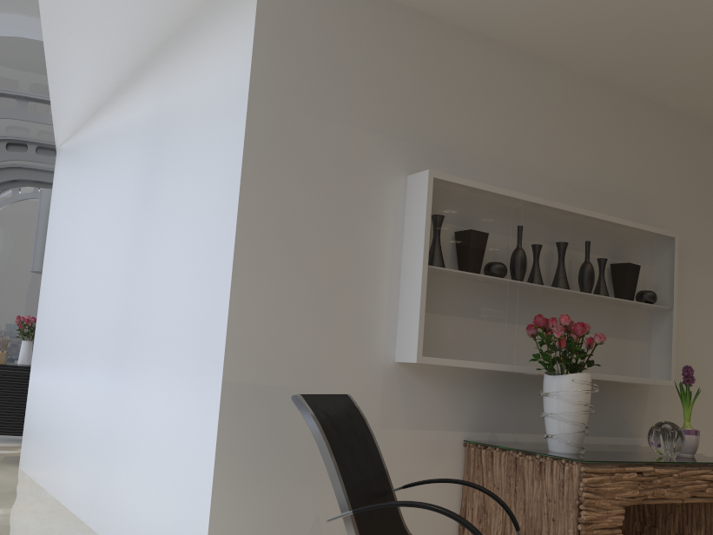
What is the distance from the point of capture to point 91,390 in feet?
16.2

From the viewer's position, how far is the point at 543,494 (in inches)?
135

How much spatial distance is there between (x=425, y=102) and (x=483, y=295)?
3.34 feet

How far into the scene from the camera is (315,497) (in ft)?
11.2

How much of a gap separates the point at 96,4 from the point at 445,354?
262 centimetres

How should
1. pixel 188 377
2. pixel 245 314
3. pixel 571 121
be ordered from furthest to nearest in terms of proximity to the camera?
pixel 571 121 → pixel 188 377 → pixel 245 314

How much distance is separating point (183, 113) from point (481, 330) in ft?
6.35

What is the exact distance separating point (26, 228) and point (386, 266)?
8.57 meters

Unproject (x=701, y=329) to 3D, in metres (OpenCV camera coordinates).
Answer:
(2.23, 0.40, 5.07)

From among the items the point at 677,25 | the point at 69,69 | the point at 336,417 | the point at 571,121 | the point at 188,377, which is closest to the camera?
the point at 336,417

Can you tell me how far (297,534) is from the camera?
3.36 m

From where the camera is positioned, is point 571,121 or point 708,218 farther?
point 708,218

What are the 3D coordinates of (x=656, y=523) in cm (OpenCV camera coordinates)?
(162, 139, 420)

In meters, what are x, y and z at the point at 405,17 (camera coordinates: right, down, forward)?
(0.24, -1.25, 3.91)

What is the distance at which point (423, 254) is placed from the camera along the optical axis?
3648mm

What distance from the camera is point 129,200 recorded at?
4.77 metres

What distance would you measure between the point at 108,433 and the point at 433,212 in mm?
2356

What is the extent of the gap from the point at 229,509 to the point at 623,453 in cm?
197

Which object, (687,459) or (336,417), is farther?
(687,459)

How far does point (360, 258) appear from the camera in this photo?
12.0ft

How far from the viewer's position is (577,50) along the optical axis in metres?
4.32

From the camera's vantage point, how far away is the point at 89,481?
15.5 feet

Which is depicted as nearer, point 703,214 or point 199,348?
point 199,348
